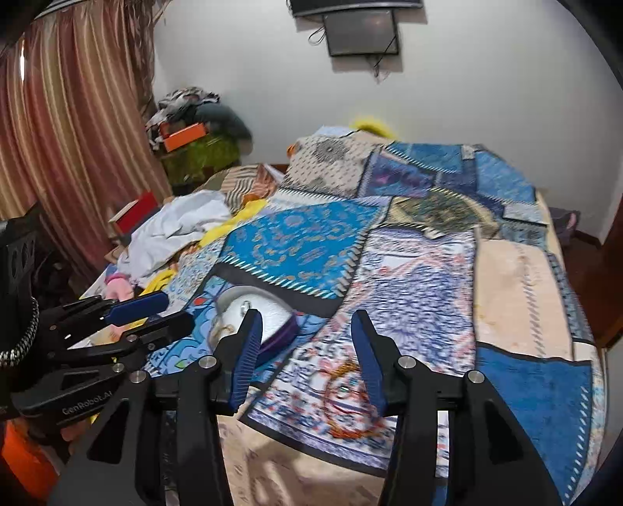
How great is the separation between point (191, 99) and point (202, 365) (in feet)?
5.981

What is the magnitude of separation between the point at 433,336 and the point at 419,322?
2.0cm

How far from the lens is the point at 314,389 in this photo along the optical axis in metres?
0.180

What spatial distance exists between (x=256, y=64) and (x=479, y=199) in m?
1.561

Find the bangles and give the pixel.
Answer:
[347,401]

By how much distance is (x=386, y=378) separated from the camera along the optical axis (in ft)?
0.232

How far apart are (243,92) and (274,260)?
5.306ft

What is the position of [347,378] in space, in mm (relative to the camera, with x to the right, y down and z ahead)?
(37, 102, 181)

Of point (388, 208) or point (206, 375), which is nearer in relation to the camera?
point (206, 375)

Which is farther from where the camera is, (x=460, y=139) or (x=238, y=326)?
(x=460, y=139)

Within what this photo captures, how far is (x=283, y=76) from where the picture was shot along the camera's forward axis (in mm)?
1226

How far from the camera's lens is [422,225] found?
0.354 meters

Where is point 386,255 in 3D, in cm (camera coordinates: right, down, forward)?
(11.6, -0.3, 32.1)

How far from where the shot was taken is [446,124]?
105.2 cm

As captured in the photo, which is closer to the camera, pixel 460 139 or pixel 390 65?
pixel 390 65

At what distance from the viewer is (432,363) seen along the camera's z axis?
0.170 m

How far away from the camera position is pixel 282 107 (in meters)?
1.390

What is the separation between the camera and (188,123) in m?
1.287
